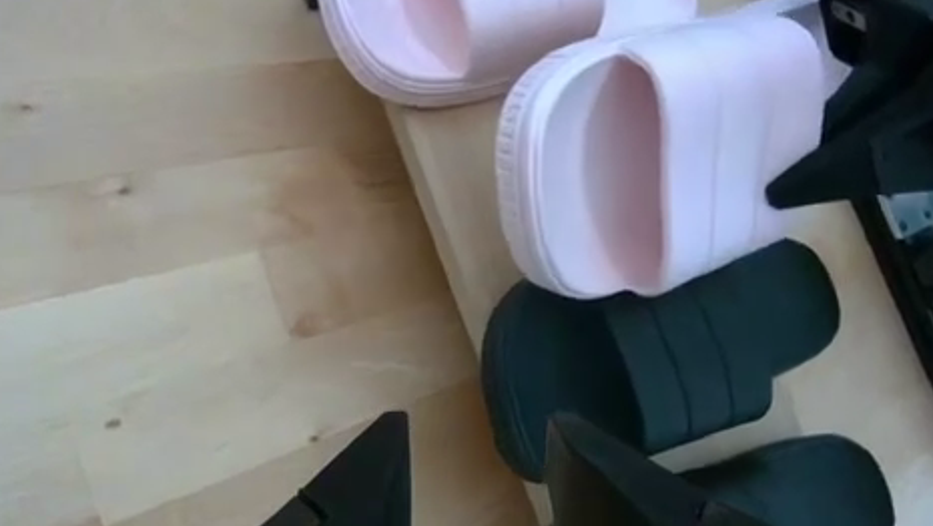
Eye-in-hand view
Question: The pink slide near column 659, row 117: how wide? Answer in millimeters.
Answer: Around 121 millimeters.

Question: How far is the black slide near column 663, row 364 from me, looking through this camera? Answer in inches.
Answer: Around 10.8 inches.

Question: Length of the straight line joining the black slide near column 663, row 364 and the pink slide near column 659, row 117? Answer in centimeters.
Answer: Around 10.1 centimeters.

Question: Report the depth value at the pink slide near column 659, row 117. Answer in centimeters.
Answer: Around 23.5 centimeters.

